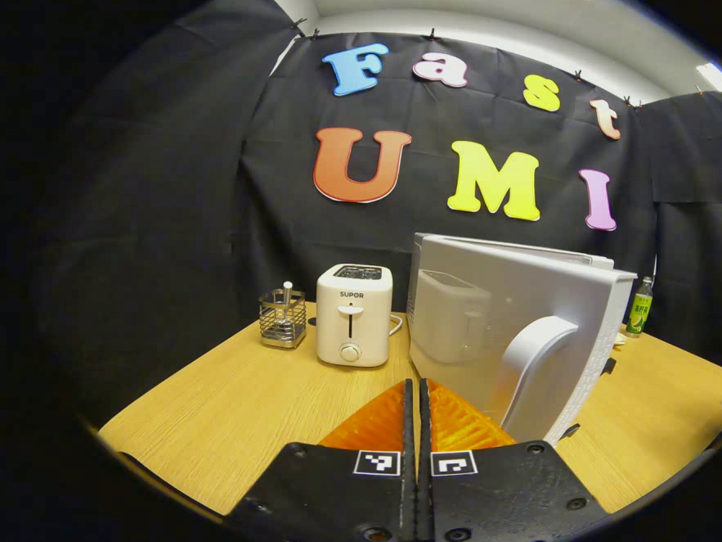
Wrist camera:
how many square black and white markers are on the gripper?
there are two markers on the gripper.

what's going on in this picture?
a gripper with orange fingers is over a wooden table with a white toaster, a white appliance with its door open, a metal basket and a bottle, in front of a black backdrop with colorful letters.

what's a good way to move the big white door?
hold the curved handle and swing it gently

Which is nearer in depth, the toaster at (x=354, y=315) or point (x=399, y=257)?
toaster at (x=354, y=315)

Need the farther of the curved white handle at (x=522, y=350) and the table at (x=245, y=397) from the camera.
table

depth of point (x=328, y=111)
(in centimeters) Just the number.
76

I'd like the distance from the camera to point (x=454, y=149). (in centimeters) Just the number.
76

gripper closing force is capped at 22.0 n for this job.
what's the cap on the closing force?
the closing force is capped at 22.0 n.

